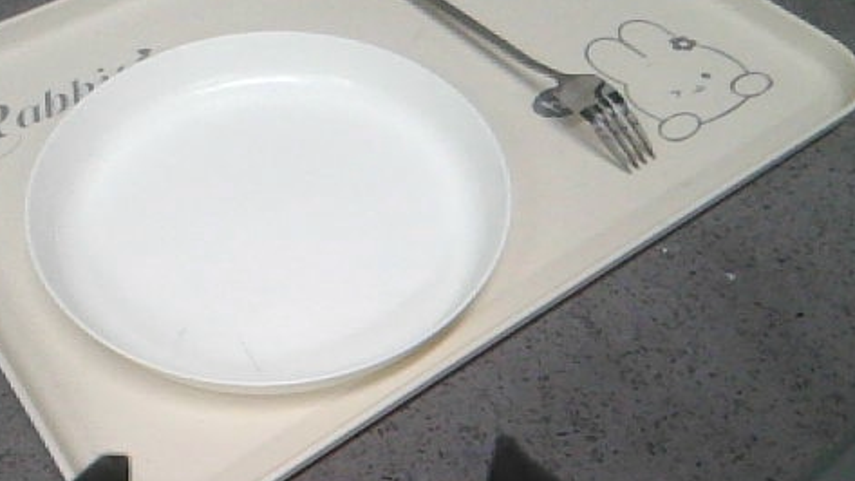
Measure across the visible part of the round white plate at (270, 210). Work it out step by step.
Actual size: about 18.1 cm
Edges: (28, 212), (508, 212)
Apparent size = 508 - 28 = 480 px
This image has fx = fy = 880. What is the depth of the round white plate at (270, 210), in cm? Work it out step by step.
Depth = focal length * actual size / apparent size = 880 * 18.1 / 480 = 33.2 cm
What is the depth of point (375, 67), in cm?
38.5
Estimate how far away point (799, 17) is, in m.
0.424
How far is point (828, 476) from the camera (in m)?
0.287
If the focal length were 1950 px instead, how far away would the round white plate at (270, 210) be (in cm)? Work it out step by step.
Depth = focal length * actual size / apparent size = 1950 * 18.1 / 480 = 73.5 cm
